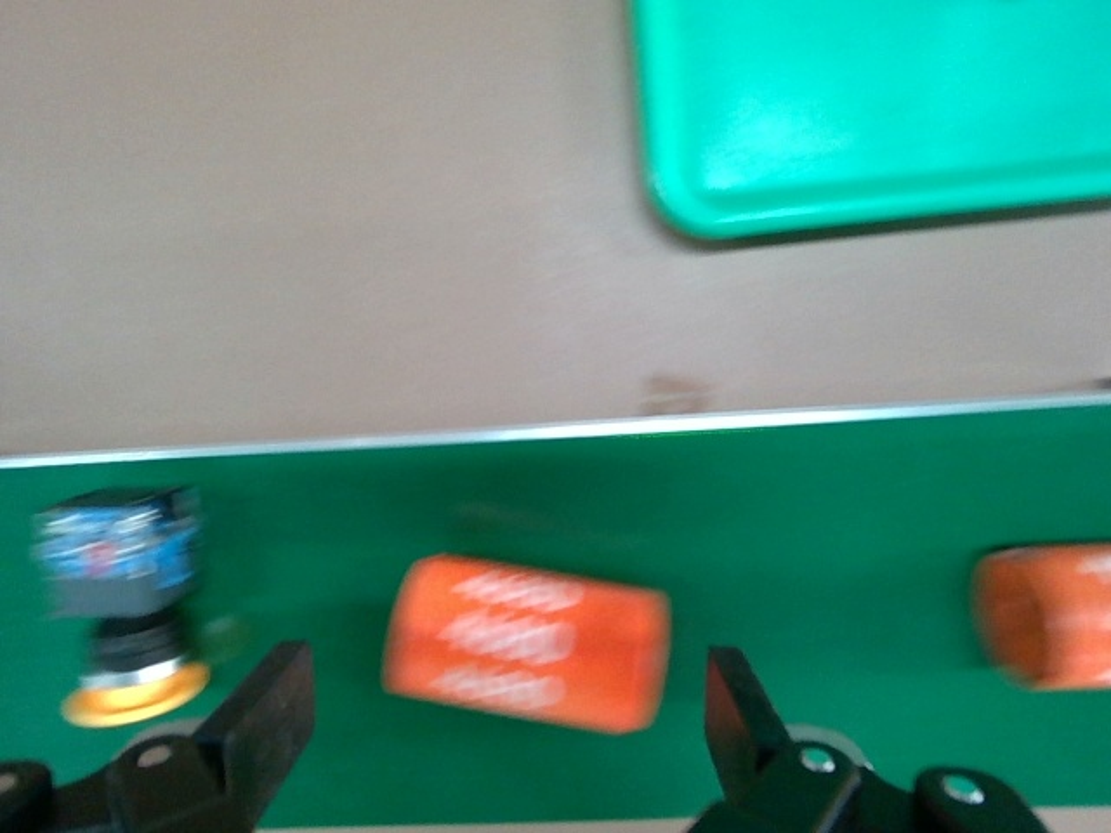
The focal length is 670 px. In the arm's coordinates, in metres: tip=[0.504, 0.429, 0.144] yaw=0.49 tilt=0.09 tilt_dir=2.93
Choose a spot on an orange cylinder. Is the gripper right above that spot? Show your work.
Orange cylinder: at (526, 644)
Spot straight below the gripper: (533, 603)
Gap right in the image ≈ -0.001 m
Gap up in the image ≈ -0.011 m
Image right, in the arm's axes = (cos(yaw), sin(yaw)) = (cos(0.49), sin(0.49)) = (0.882, 0.471)
Image up, in the arm's axes = (-sin(yaw), cos(yaw)) = (-0.471, 0.882)
Move = gap right × image right + gap up × image up = -0.001 × (0.882, 0.471) + (-0.011) × (-0.471, 0.882) = (0.004, -0.010) m
Goal = tip + move = (0.504, 0.429) + (0.004, -0.010) = (0.508, 0.419) m
Distance to move = √(0.004² + (-0.010)²) = 0.011 m
Lined up (within 0.02 m)? 0.011 < 0.02, so yes
